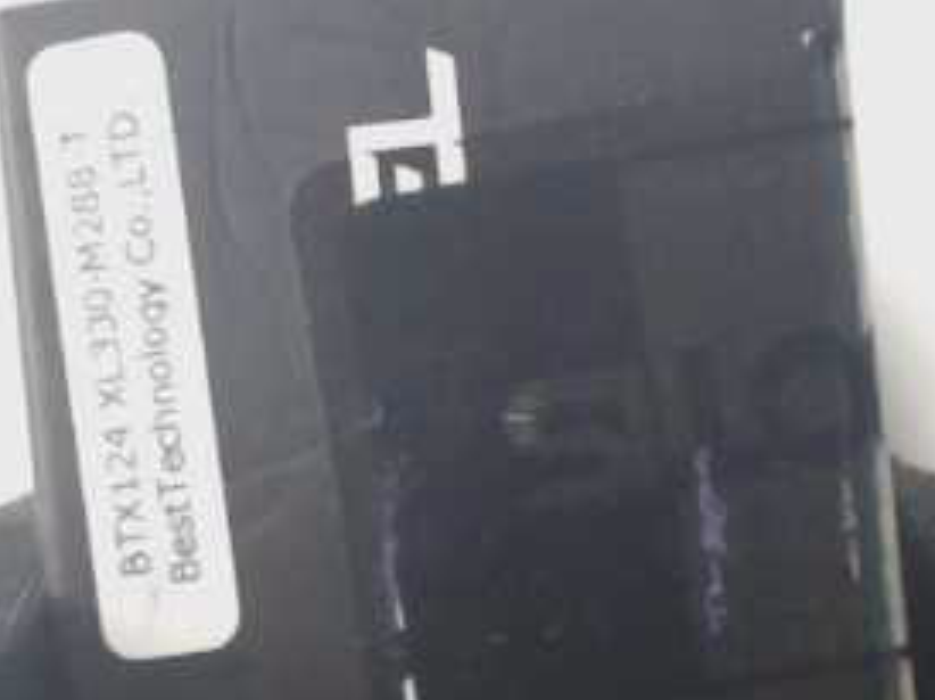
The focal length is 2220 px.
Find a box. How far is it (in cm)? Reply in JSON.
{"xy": [462, 469], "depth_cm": 12.3}
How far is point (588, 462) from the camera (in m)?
0.122
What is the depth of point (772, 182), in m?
0.121
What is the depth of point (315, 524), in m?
0.123
